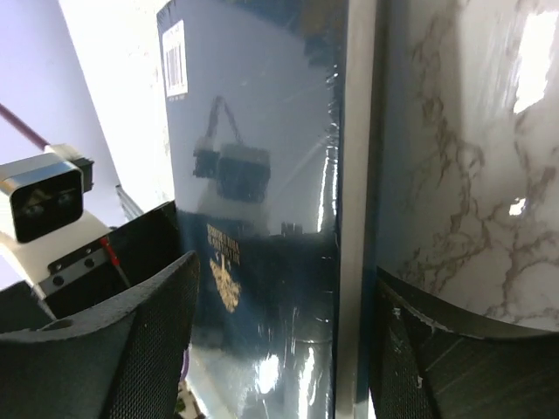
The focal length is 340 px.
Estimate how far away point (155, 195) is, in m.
0.396
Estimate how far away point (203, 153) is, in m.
0.169
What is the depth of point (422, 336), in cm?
7.4
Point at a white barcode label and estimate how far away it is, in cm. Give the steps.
Position in the image: (175, 57)
Endpoints: (171, 26), (176, 99)
Apparent span = √((176 - 171)² + (99 - 26)²) = 73 px
Actual span ≈ 3.7 cm
Depth = focal length × actual span / apparent span = 340 × 3.7 / 73 = 17.2 cm
